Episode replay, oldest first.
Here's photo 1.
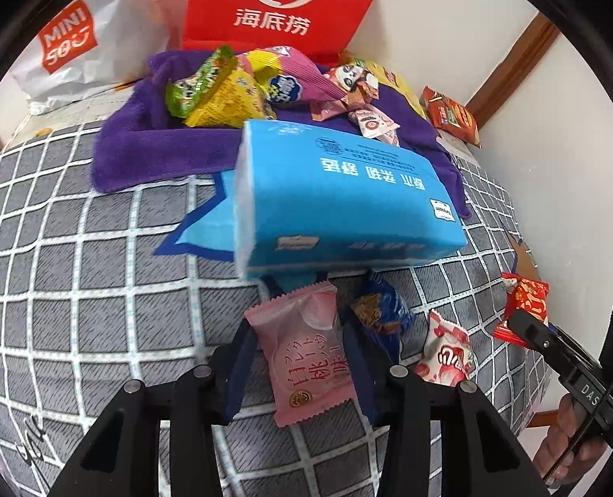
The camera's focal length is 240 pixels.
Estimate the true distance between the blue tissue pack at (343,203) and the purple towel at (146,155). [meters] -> 0.133
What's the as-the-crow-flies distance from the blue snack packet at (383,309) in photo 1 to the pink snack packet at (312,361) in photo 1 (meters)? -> 0.062
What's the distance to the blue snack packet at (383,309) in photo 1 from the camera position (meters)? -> 0.146
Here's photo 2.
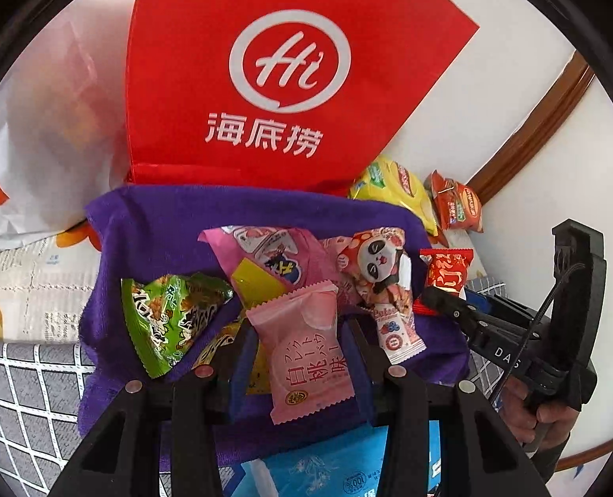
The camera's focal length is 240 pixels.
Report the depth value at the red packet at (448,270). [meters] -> 0.191
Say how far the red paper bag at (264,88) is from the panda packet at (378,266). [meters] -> 0.161
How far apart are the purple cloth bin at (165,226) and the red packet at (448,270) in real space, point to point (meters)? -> 0.248
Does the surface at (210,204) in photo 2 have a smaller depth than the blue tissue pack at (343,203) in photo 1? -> no
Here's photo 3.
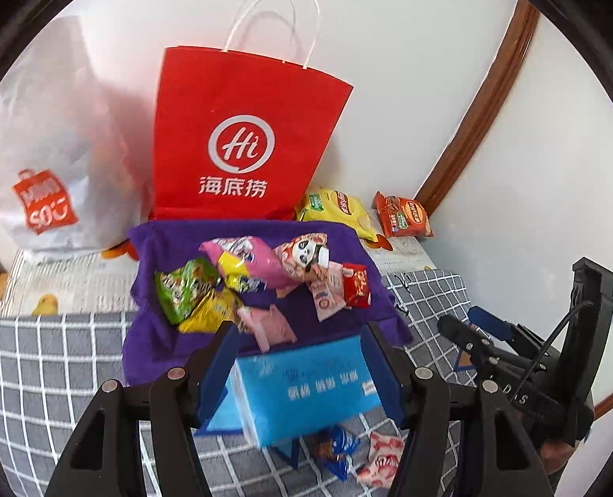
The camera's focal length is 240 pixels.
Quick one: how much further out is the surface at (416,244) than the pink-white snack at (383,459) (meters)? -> 0.414
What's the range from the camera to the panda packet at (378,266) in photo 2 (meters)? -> 0.186
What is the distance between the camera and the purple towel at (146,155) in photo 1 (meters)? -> 0.129
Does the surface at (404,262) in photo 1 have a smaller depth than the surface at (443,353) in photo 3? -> yes
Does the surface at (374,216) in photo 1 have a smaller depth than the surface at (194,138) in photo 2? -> yes
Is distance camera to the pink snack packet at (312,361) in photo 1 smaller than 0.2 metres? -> yes
